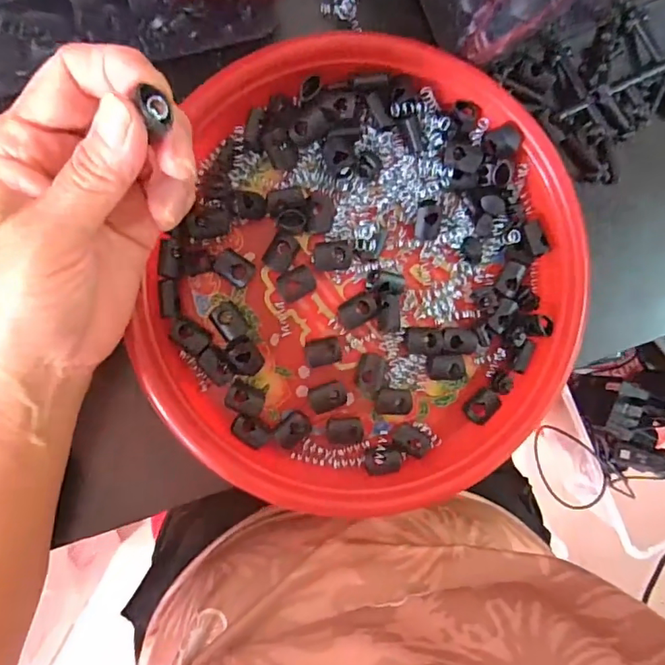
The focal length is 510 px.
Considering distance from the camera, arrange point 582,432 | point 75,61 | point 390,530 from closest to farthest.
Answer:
point 75,61
point 390,530
point 582,432

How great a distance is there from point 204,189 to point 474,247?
0.149 m

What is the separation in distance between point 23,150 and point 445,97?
0.662 feet

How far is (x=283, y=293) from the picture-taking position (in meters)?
0.276

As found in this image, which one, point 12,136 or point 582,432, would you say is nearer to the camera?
point 12,136

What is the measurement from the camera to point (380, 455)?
0.284 metres

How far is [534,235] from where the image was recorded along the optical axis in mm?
284

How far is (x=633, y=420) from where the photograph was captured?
677mm

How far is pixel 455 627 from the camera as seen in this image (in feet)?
0.814

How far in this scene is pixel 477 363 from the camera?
299 millimetres

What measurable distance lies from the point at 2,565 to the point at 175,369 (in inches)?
4.42

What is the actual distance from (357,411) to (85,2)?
222 mm

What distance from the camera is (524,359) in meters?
0.293

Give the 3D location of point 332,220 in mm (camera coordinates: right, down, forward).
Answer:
(0, -60, 274)

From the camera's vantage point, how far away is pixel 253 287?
0.909ft

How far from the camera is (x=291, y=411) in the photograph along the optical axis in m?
0.282

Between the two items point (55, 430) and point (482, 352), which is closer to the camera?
point (55, 430)

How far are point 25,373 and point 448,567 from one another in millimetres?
245

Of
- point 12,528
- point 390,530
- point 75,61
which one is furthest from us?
point 390,530

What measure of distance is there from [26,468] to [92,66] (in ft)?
0.536

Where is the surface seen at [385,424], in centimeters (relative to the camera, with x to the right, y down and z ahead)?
(3.0, 5.2, 29.2)

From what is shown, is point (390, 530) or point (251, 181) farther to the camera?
point (390, 530)

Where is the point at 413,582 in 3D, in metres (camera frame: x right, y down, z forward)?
(0.047, 0.143, 0.295)
